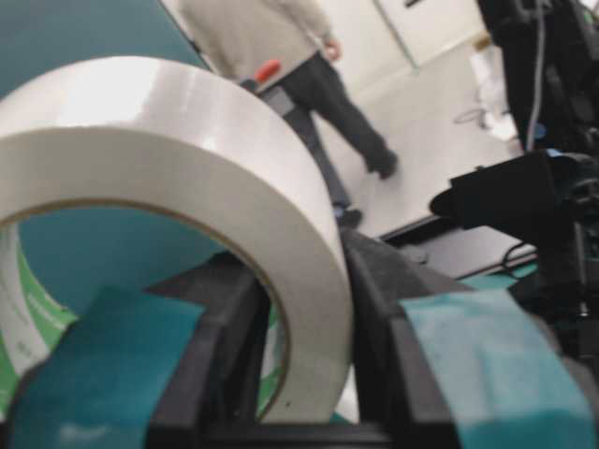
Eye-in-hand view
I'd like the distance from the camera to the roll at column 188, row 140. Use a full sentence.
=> The estimated depth of the roll at column 188, row 140 from the camera is 4 inches.
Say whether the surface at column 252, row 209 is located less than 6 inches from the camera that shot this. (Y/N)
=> Y
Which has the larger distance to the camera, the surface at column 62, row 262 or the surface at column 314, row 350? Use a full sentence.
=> Between the surface at column 62, row 262 and the surface at column 314, row 350, the greater distance from the camera belongs to the surface at column 62, row 262.
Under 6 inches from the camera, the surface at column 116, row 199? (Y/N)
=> Y
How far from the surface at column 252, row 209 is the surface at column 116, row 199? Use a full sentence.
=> Taking depth into account, the surface at column 116, row 199 and the surface at column 252, row 209 are 1 inch apart.
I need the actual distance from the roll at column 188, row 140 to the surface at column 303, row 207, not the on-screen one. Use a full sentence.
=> In the real scene, the roll at column 188, row 140 and the surface at column 303, row 207 are separated by 1 inch, point to point.
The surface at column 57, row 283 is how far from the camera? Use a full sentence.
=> From the lens, the surface at column 57, row 283 is about 18 inches away.
